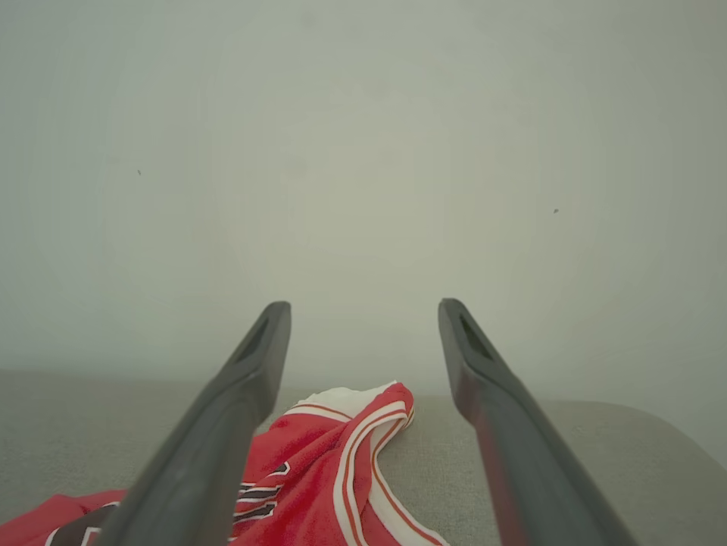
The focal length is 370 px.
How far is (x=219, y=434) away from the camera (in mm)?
69

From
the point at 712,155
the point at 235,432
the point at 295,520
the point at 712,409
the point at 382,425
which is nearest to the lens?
the point at 235,432

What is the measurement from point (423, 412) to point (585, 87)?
0.42 meters

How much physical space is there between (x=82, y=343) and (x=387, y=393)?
564mm

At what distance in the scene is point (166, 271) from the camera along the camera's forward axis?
565 millimetres

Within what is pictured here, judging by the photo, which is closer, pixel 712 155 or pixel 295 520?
pixel 295 520

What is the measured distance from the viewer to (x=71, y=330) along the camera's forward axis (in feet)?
2.00

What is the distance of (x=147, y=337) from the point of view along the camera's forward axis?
59.6cm

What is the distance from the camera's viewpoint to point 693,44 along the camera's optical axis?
1.362 feet

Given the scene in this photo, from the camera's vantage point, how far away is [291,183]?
513 millimetres

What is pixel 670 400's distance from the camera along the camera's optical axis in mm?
510

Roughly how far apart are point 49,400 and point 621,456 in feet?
1.99

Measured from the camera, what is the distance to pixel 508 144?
46.7 cm

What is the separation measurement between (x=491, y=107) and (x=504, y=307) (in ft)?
0.85

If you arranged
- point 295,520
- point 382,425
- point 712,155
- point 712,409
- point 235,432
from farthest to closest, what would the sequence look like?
point 712,409 → point 712,155 → point 382,425 → point 295,520 → point 235,432

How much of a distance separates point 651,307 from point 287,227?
0.52 meters

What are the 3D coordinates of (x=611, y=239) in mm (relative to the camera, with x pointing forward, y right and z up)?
(472, 326, 45)

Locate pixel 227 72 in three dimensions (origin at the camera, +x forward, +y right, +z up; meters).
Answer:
(0.495, -0.173, 0.255)

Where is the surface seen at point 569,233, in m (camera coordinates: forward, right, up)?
(0.478, 0.272, 0.053)

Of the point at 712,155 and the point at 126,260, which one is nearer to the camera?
the point at 712,155

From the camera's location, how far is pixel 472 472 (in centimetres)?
29.7

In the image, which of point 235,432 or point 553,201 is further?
point 553,201

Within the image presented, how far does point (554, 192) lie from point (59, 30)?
0.69 m
